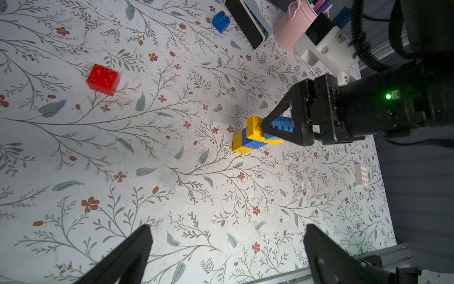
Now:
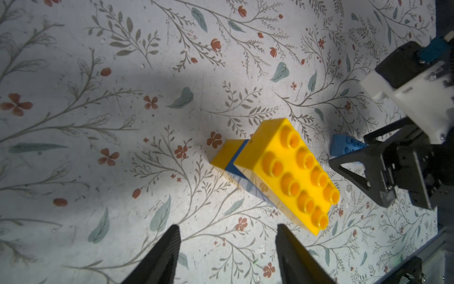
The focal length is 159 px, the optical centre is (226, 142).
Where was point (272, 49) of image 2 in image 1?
[259, 94]
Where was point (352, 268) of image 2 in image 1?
hidden
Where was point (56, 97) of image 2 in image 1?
[174, 99]
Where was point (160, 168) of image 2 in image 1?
[205, 135]
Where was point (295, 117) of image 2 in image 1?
hidden
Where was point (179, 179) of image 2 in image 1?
[213, 142]
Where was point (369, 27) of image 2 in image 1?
hidden
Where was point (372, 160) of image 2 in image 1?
moved
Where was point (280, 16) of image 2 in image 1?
[263, 81]
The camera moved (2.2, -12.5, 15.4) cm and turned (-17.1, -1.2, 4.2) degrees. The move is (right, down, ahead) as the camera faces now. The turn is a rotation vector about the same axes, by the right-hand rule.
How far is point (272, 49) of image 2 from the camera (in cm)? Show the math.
In image 1: (259, 94)
Lens distortion: small, but non-square pixels can throw off triangulation
Depth: about 19.9 cm
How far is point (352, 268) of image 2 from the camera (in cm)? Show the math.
In image 1: hidden, so can't triangulate
Depth: about 27.4 cm
